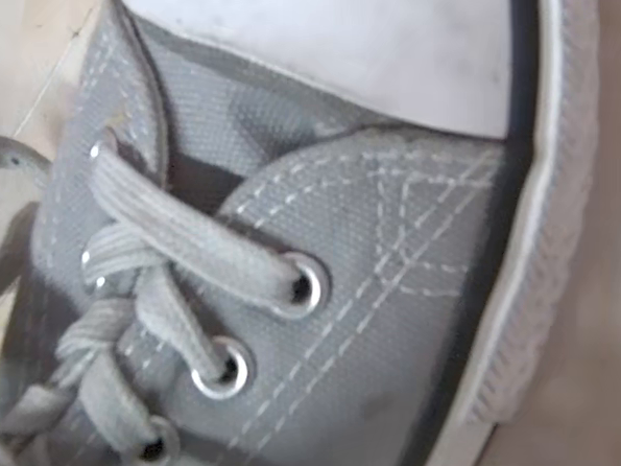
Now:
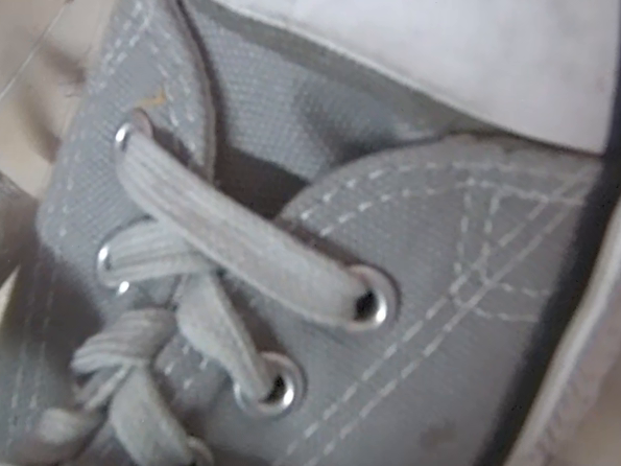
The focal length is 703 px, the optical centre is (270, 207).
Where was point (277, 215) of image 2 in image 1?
[216, 211]
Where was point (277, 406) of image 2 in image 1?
[231, 387]
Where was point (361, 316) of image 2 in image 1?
[298, 298]
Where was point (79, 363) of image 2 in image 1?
[60, 349]
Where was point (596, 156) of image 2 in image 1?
[497, 140]
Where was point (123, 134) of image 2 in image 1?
[96, 149]
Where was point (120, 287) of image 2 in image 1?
[97, 283]
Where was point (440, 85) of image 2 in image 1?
[355, 86]
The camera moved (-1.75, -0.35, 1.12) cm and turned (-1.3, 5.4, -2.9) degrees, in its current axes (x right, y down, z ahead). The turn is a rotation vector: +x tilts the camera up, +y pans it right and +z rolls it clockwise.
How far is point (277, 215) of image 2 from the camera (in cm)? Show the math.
In image 1: (216, 211)
Lens distortion: small
With the camera's turn undone = (216, 211) rotated by (1.3, -5.4, 2.9) degrees = (149, 191)
Disparity in x = 149 − 277 = -128 px
Pixels from centre = 149 − 270 = -121 px
Depth = (focal length × move right − pixels from centre × move ahead) / disparity = (703 × (-1.75) − (-121) × 1.12) / (-128) = (-1230.25 − (-135.52)) / (-128) = -1094.73 / (-128) = 8.6 cm
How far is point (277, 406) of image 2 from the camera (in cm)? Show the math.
In image 1: (231, 387)
Lens distortion: small, but non-square pixels can throw off triangulation
Estimated depth ≈ 9.1 cm
